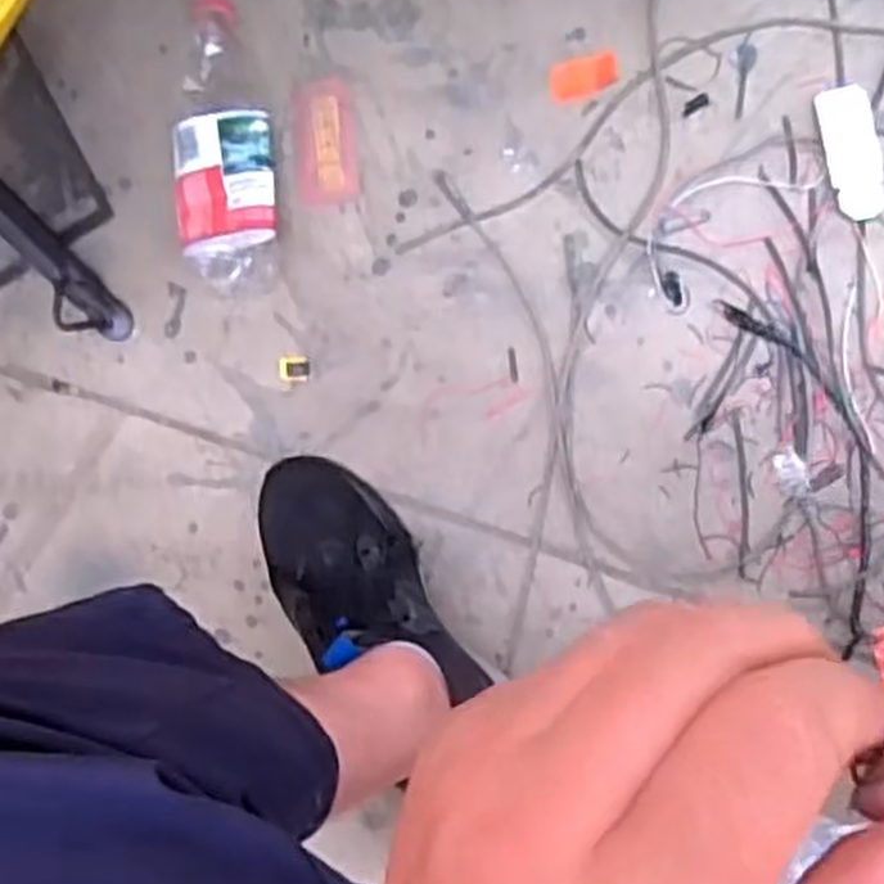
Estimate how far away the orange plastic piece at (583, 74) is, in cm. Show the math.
Opposite edges: (549, 88), (619, 69)
Physical size ≈ 5.3 cm
Apparent size = √((619 - 549)² + (88 - 69)²) = 73 px
Focal length ≈ 990 px
Distance from the camera = focal length × physical size / apparent size = 990 × 5.3 / 73 = 71.9 cm
